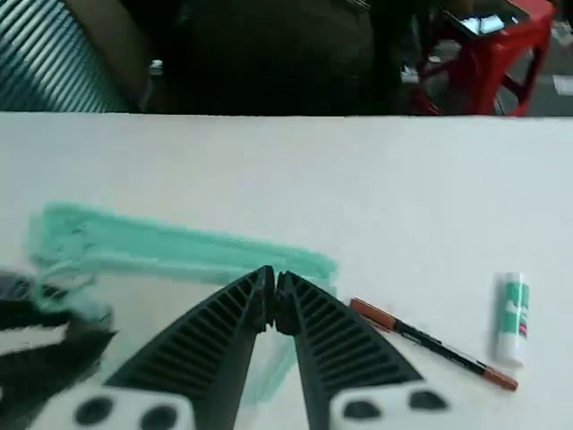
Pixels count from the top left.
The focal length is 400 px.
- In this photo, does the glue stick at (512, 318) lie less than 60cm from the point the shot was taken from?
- yes
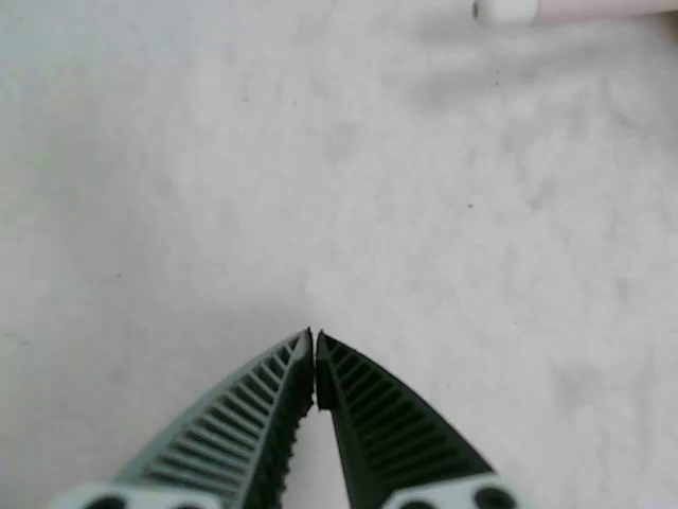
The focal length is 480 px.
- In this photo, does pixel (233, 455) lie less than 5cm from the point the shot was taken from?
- no
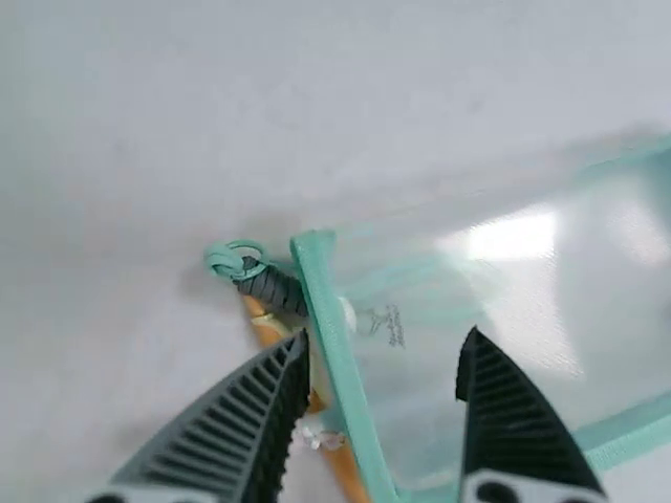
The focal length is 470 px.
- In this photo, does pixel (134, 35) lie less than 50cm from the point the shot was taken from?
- yes
